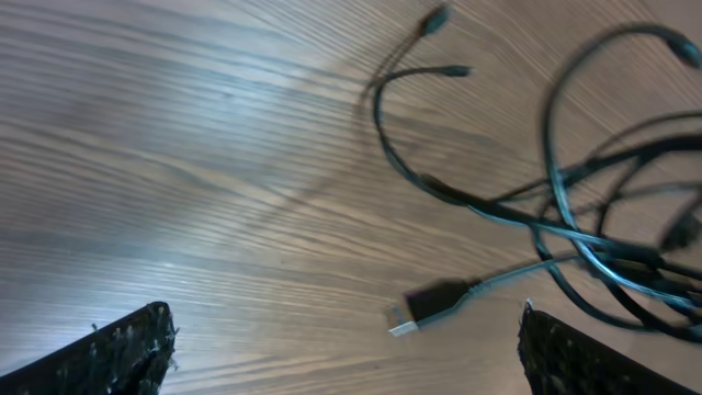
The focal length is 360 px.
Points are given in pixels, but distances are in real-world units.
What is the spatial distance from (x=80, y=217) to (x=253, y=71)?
16.4cm

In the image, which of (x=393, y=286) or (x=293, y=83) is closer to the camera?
(x=293, y=83)

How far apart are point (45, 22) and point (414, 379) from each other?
492 mm

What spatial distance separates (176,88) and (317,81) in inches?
4.36

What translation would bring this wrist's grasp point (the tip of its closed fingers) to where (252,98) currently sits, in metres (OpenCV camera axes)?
(-0.078, -0.113, 0.189)

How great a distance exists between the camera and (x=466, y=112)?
0.388 metres

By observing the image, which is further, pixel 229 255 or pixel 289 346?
pixel 289 346

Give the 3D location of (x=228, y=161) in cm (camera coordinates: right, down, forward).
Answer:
(-9.9, -2.9, 28.7)

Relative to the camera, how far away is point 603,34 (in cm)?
46.2

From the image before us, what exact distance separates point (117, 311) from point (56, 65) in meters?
0.180

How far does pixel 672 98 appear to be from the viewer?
57.7 cm

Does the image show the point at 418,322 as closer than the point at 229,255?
No

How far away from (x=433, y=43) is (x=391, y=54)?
2.01 inches

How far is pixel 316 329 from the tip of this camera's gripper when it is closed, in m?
0.291

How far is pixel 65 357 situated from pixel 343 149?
0.281 meters

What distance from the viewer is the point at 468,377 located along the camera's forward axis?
0.506 meters

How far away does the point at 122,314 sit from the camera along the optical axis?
0.278m

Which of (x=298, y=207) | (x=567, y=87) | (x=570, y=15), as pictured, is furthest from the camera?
(x=567, y=87)

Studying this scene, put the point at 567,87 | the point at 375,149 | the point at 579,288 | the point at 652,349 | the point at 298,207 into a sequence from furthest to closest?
the point at 652,349
the point at 579,288
the point at 567,87
the point at 375,149
the point at 298,207

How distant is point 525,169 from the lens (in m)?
0.455

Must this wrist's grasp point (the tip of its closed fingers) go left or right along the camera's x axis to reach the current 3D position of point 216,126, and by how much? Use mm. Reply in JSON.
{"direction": "left", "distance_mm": 105}

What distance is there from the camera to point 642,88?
53.1 centimetres

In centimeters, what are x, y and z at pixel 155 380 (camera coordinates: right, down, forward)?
(-4.8, 4.5, 8.7)

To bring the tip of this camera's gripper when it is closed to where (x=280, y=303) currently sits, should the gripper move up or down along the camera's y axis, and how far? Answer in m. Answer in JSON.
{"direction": "down", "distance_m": 0.067}

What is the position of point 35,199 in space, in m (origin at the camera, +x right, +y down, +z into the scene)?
(-0.212, 0.001, 0.236)

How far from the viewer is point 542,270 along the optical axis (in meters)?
0.525

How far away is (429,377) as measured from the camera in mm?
466
